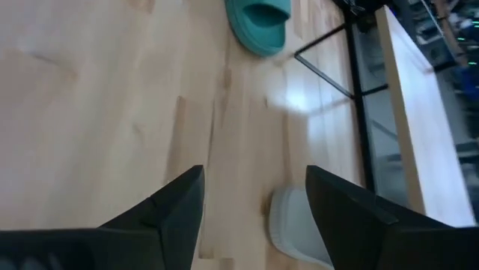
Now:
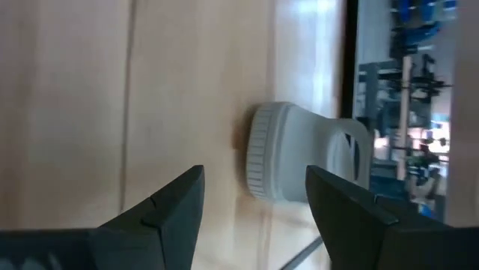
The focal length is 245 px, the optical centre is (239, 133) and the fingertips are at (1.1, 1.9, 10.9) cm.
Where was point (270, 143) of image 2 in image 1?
[281, 208]
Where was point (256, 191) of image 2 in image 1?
[276, 242]
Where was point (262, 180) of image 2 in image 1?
[278, 233]
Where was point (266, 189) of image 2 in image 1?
[281, 239]
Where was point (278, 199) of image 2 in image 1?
[290, 249]
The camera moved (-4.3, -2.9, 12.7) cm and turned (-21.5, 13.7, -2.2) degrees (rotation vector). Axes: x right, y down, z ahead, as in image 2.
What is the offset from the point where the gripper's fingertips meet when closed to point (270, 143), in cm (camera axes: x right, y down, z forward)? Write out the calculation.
Match in image 1: (281, 208)
Lens distortion: small
With the camera's turn undone = (281, 208) rotated by (21.5, -13.7, 2.2) degrees = (220, 113)
Parallax in x = 220 - 270 = -50 px
Pixels from centre = 220 - 239 = -19 px
Depth = (focal length * move right - pixels from centre * move ahead) / parallax = (245 * (-4.3) - (-19) * 12.7) / (-50) = (-1053.5 - (-241.3)) / (-50) = -812.2 / (-50) = 16.2 cm
Right of the camera = (x - centre x) * depth / focal length = (270 - 239) * 16.2 / 245 = 2.0 cm
Down from the camera = (y - centre y) * depth / focal length = (143 - 133) * 16.2 / 245 = 0.7 cm
From the fingertips = (right, down, depth) - fingertips = (2.0, 0.7, 16.2) - (1.1, 1.9, 10.9) = (0.9, -1.2, 5.3) cm
Would closing now pinch that exact spot? no
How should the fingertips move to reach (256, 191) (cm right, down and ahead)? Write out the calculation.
Match in image 1: (276, 242)
Lens distortion: small
With the camera's turn undone = (276, 242) rotated by (21.5, -13.7, 2.2) degrees = (214, 143)
Parallax in y = 143 - 191 = -48 px
Pixels from centre = 143 - 133 = 10 px
Depth = (focal length * move down - pixels from centre * move ahead) / parallax = (245 * (-2.9) - 10 * 12.7) / (-48) = (-710.5 - 127) / (-48) = -837.5 / (-48) = 17.4 cm
Right of the camera = (x - centre x) * depth / focal length = (256 - 239) * 17.4 / 245 = 1.2 cm
Down from the camera = (y - centre y) * depth / focal length = (191 - 133) * 17.4 / 245 = 4.1 cm
From the fingertips = (right, down, depth) - fingertips = (1.2, 4.1, 17.4) - (1.1, 1.9, 10.9) = (0.1, 2.2, 6.5) cm
Would closing now pinch that exact spot? no
